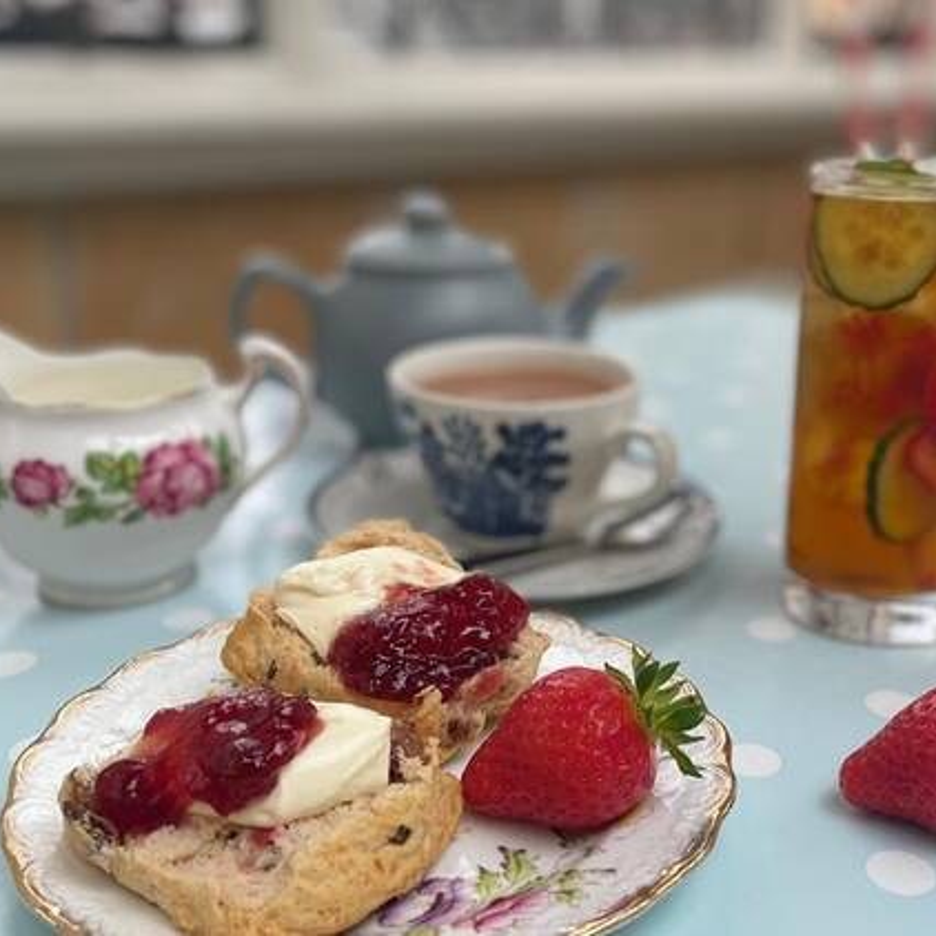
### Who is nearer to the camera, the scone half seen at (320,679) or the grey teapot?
The scone half is in front.

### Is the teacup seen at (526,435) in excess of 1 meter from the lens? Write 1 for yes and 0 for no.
0

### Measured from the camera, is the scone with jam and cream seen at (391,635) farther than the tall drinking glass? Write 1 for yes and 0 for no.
0

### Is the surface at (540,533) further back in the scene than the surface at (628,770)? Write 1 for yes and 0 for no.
1

